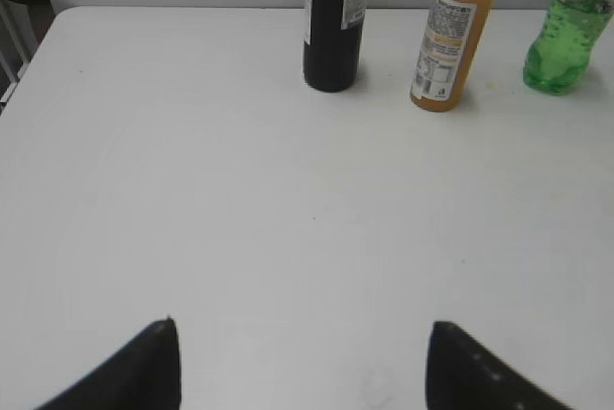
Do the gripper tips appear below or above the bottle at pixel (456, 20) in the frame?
below

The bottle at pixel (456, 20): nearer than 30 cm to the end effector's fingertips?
no

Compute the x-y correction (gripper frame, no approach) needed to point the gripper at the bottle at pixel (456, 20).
14.1 cm right and 8.8 cm up

